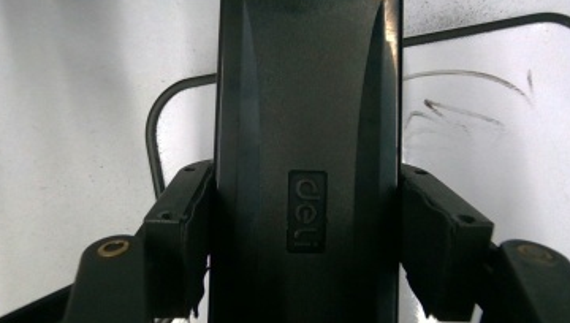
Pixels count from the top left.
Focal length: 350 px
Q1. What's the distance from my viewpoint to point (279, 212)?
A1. 3.1 inches

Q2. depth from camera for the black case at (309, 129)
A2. 3.1 inches

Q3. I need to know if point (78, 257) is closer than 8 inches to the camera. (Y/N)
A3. Y

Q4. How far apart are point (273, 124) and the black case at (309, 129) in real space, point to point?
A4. 0.3 inches

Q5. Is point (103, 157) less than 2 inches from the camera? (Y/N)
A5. N

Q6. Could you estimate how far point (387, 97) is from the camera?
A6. 3.2 inches

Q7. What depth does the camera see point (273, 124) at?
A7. 3.1 inches

